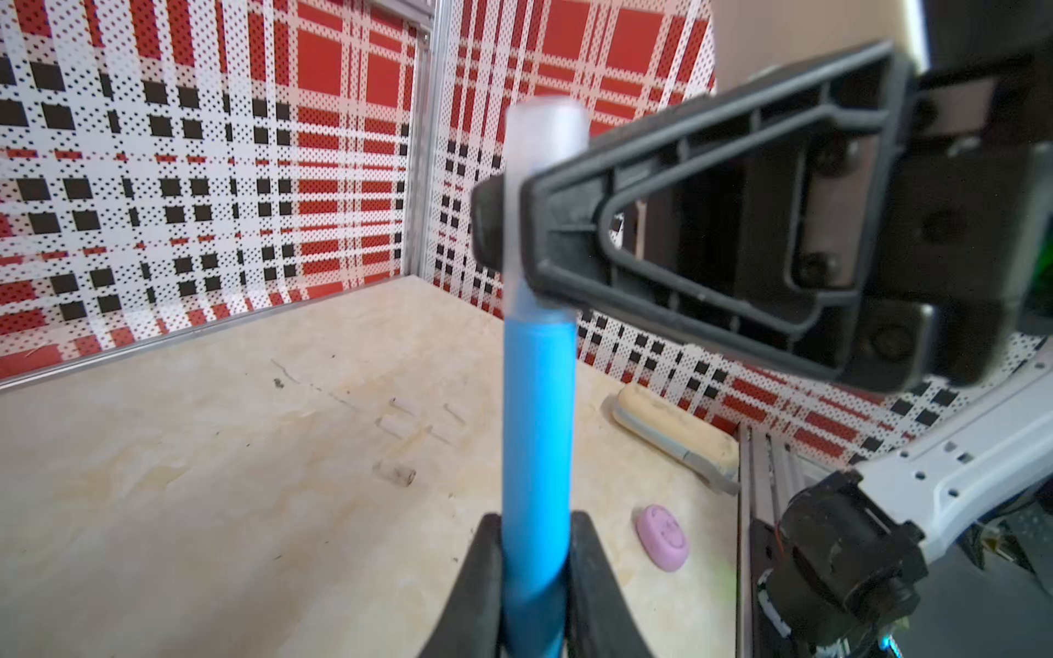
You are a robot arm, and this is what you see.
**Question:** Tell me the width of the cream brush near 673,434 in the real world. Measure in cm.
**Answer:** 6.5 centimetres or so.

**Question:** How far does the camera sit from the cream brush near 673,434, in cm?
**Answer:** Roughly 50.6 centimetres.

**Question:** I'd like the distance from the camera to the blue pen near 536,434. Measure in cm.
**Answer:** I'd say 6.4 centimetres.

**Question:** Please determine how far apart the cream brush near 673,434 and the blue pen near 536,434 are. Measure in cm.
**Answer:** Looks like 49.7 centimetres.

